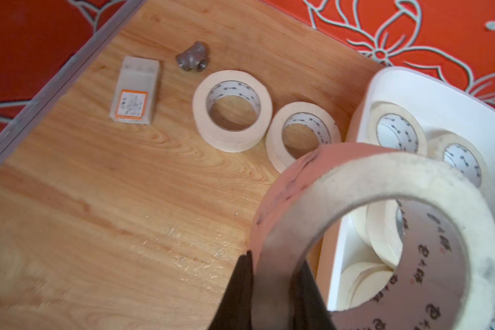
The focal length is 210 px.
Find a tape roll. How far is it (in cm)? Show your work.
Pixel: (227, 83)
Edges: (193, 111), (272, 111)
Apparent span = 272 - 193 = 79 px
Actual span ≈ 11.4 cm
Distance from the camera = focal length × actual span / apparent span = 210 × 11.4 / 79 = 30.3 cm
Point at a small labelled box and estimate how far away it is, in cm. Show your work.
Pixel: (133, 100)
Edges: (130, 122), (139, 58)
Apparent span = √((139 - 130)² + (122 - 58)²) = 65 px
Actual span ≈ 9.9 cm
Distance from the camera = focal length × actual span / apparent span = 210 × 9.9 / 65 = 32.0 cm
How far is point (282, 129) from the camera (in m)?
0.32
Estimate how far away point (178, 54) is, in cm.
35.2
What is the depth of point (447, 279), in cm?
8.5
